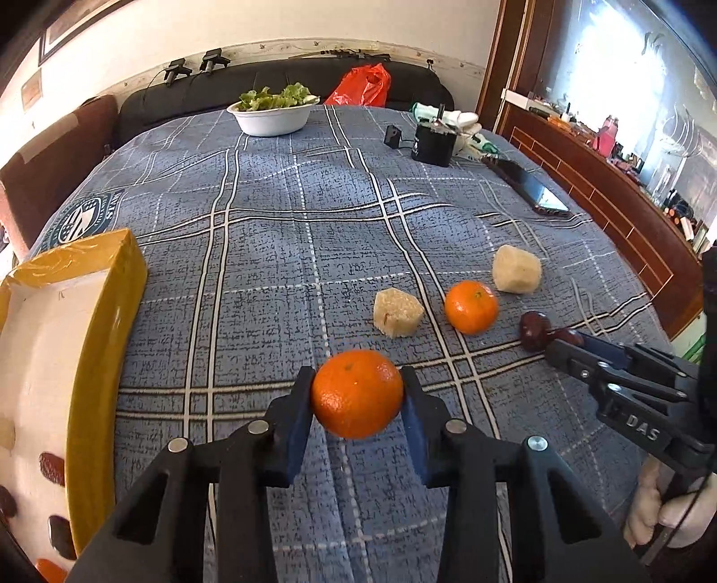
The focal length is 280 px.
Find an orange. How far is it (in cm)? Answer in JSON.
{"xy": [357, 393], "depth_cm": 9.4}
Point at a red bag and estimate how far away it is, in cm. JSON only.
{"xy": [360, 85], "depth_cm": 77.5}
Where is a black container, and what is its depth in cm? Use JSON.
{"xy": [432, 143], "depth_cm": 31.3}
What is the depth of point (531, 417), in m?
0.137
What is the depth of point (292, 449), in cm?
7.4
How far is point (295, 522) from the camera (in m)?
0.095
